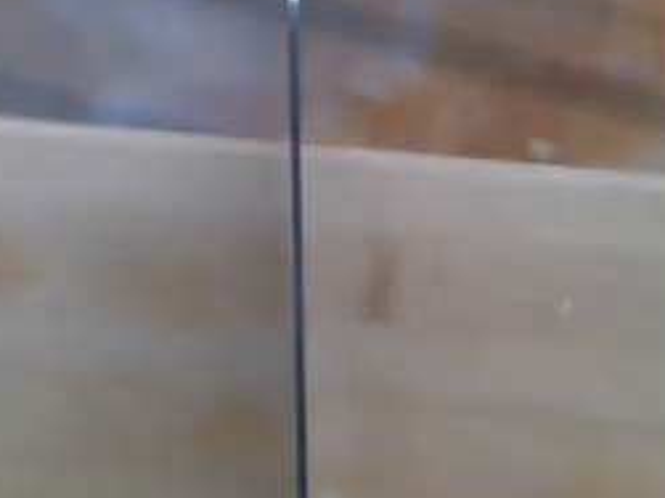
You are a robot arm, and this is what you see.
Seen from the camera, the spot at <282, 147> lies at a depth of 0.275 metres.
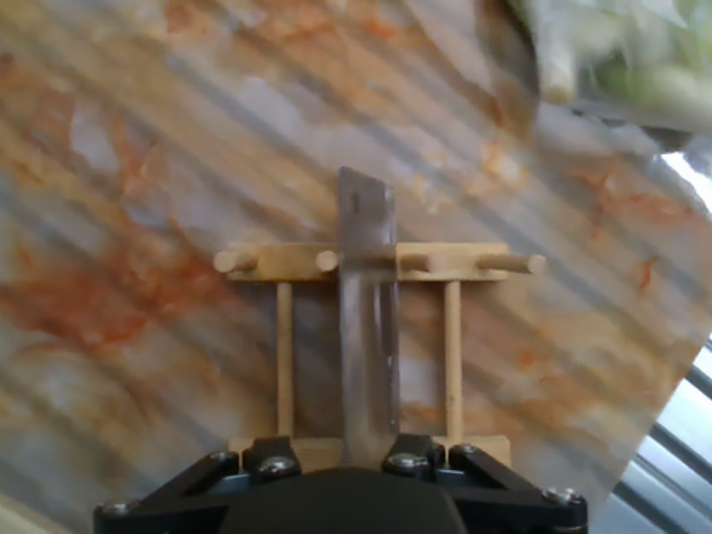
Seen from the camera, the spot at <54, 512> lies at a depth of 0.375 metres.
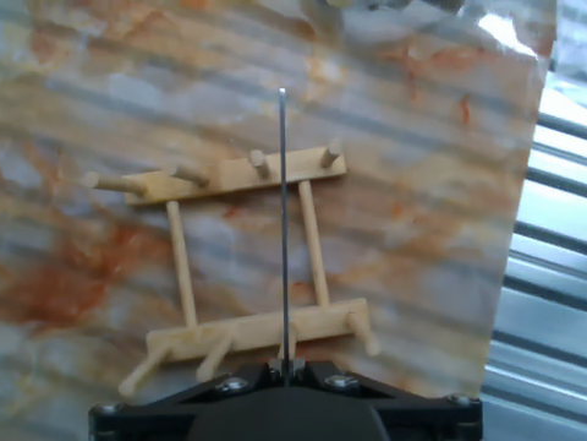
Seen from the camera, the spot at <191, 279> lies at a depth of 0.391 metres.
